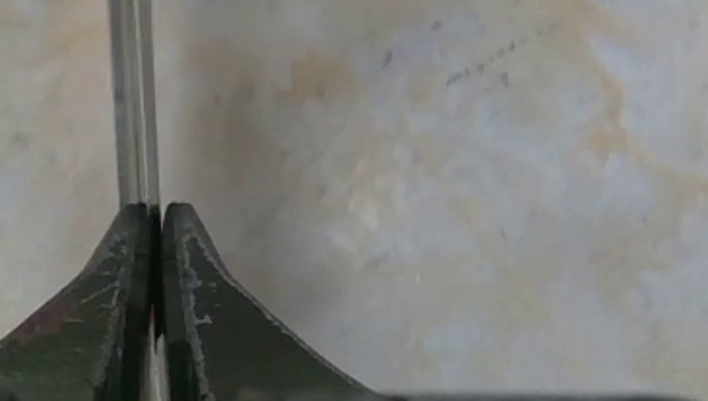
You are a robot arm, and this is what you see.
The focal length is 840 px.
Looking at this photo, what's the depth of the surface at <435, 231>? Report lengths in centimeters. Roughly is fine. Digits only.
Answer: 19
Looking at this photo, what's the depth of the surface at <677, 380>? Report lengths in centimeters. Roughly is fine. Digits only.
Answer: 20
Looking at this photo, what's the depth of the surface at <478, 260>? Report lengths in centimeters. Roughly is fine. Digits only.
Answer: 19
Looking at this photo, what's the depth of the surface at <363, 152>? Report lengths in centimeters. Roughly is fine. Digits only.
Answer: 18
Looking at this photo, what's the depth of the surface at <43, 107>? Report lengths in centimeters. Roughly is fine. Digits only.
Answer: 17
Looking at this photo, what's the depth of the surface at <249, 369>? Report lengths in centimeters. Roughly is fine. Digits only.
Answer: 8
